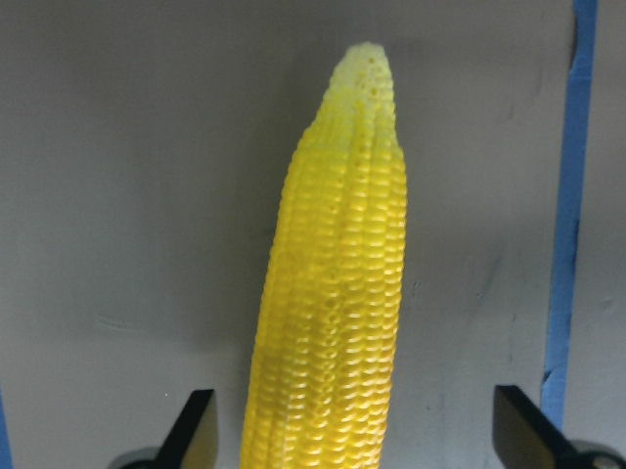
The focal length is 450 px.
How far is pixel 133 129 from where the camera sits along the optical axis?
0.549ft

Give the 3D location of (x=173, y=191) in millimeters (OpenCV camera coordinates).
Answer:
(-55, -16, 172)

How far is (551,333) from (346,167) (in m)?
0.119

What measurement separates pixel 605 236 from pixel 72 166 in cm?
21.1

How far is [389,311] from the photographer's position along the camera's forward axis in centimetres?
14.9

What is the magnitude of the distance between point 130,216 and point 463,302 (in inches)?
5.36

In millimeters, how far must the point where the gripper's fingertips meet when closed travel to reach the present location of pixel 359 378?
20

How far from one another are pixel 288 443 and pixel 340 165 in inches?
3.54

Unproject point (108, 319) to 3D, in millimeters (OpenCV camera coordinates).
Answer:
(-83, 34, 180)

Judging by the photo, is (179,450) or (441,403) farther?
(441,403)

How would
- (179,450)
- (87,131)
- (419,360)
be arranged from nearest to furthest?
(179,450) → (87,131) → (419,360)

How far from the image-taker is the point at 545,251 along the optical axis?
18.3 centimetres

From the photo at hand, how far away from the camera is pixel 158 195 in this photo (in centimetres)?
17.2

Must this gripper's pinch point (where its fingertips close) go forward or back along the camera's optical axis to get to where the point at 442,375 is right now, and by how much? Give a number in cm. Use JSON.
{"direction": "forward", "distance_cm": 3.0}

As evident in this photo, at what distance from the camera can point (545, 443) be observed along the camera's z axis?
11.2cm

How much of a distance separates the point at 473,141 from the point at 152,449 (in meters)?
0.182

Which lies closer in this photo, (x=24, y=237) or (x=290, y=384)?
(x=290, y=384)

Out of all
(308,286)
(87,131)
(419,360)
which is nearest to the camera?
(308,286)

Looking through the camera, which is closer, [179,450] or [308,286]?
[179,450]

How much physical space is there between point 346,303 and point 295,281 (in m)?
0.018

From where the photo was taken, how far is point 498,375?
0.192m

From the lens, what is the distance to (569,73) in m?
0.171

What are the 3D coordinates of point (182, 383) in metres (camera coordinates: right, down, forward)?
(-0.055, 0.062, 0.186)

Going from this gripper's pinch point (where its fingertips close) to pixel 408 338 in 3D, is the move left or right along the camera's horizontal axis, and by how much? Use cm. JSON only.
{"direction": "right", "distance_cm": 2.6}

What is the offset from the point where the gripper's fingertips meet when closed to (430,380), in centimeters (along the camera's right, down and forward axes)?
(3.6, 0.4, 3.1)

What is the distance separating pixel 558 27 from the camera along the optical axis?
0.551 ft

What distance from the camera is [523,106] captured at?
0.173m
